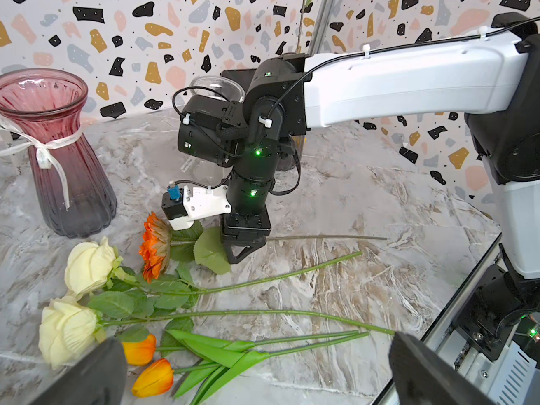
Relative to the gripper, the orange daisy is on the left.
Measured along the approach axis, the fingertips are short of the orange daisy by 9 inches.
